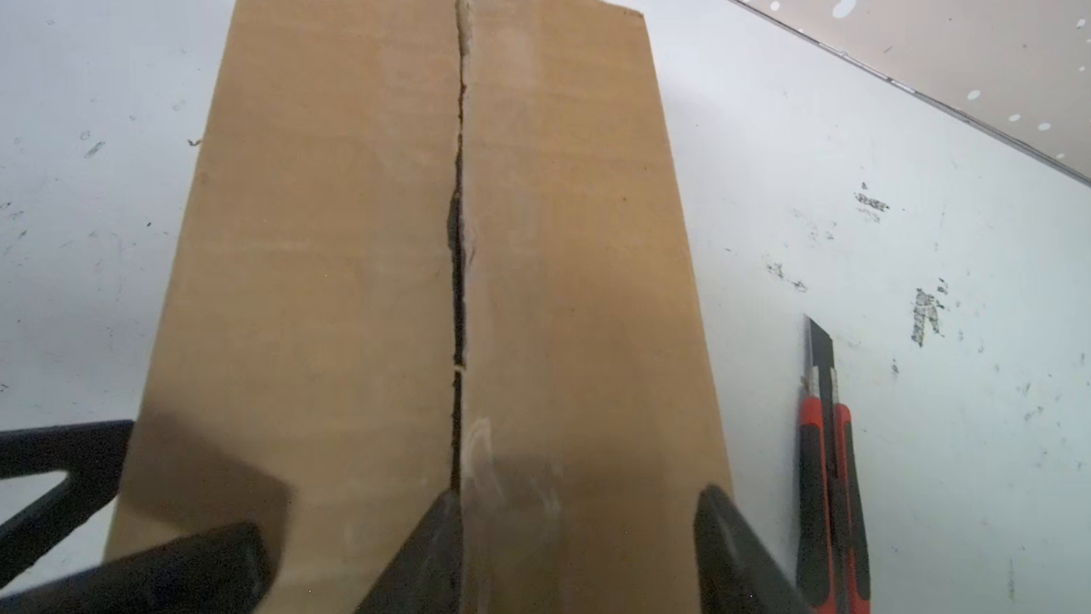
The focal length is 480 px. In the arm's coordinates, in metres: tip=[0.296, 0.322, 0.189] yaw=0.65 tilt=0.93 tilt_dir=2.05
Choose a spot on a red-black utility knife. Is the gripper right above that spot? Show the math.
Red-black utility knife: pixel (834, 483)
Where the gripper would land: (565, 507)
Offset right in the picture ≈ 0.191 m
Offset up in the picture ≈ 0.003 m
Picture right, in the arm's axes = (cos(yaw), sin(yaw)) = (cos(0.65), sin(0.65)) = (0.796, 0.605)
Picture up, in the arm's axes = (-sin(yaw), cos(yaw)) = (-0.605, 0.796)
Move = offset right · picture right + offset up · picture up = 0.191 · (0.796, 0.605) + 0.003 · (-0.605, 0.796) = (0.150, 0.118) m
Goal = tip + move = (0.296, 0.322) + (0.150, 0.118) = (0.446, 0.440) m
Length of the move = √(0.150² + 0.118²) = 0.191 m
Lined up (within 0.02 m)? 0.191 ≥ 0.02, so no
